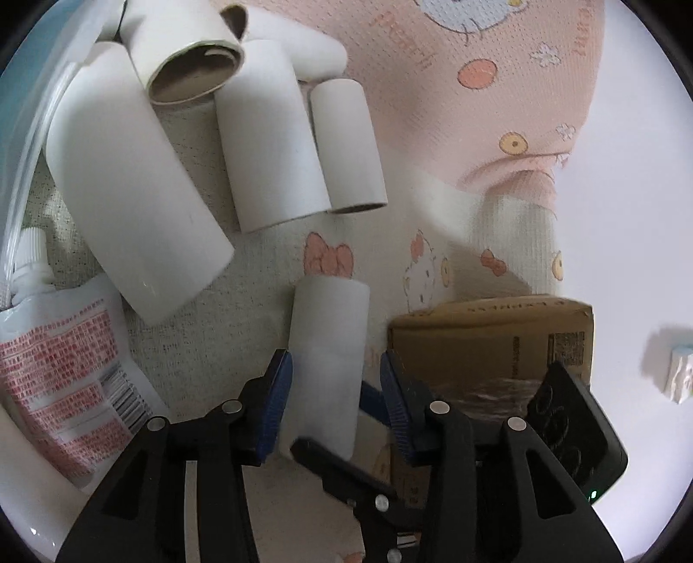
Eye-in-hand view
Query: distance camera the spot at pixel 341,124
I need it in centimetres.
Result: ~15.4 centimetres
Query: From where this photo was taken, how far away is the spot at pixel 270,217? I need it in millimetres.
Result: ~105 millimetres
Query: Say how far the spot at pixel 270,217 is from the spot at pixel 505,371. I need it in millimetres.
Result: ~209 millimetres
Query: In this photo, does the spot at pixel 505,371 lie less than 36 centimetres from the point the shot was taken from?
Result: yes
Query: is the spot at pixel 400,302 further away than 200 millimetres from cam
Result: yes
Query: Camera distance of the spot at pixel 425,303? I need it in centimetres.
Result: ~34.4 centimetres
